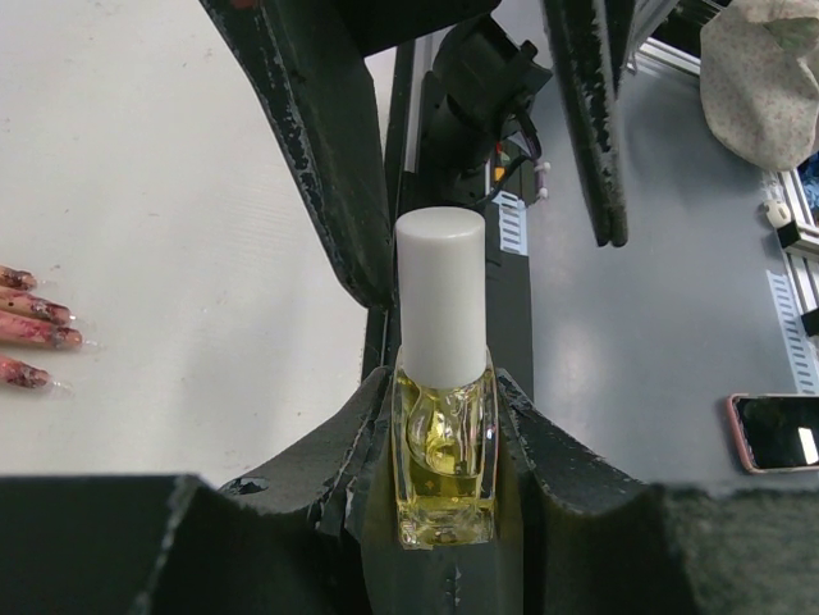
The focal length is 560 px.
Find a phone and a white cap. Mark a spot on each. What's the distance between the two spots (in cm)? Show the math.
Phone: at (786, 429), depth ≈ 57.0 cm
White cap: at (439, 231), depth ≈ 10.1 cm
Gap across the image ≈ 37.3 cm
Depth gap = 57.0 - 10.1 = 46.9 cm
Straight-line distance = sqrt(gap across the image^2 + depth gap^2) = sqrt(37.3^2 + 46.9^2) = 59.9 cm
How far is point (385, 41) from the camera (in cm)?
15.0
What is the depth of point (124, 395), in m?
0.353
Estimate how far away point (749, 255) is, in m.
0.689
